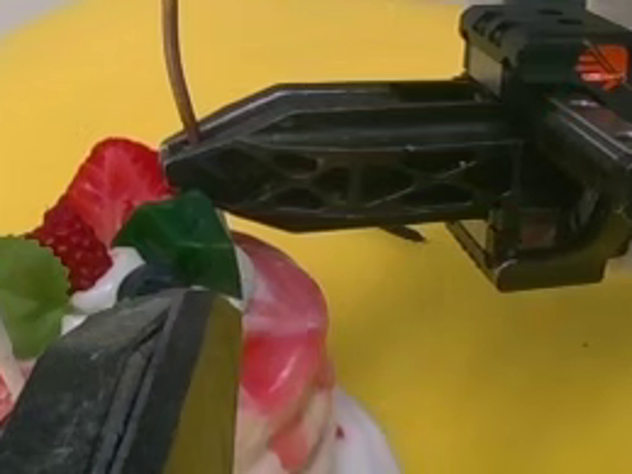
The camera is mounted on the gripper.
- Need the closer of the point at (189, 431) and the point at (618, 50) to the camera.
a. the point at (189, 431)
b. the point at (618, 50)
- a
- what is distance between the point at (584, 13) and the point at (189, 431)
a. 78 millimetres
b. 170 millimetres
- b
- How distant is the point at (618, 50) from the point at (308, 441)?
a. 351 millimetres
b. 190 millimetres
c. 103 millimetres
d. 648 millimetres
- c
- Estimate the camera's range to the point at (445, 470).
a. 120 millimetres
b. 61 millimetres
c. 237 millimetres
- c
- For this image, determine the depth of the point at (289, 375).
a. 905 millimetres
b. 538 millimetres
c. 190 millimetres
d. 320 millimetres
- c
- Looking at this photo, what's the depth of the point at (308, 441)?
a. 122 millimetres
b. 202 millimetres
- b
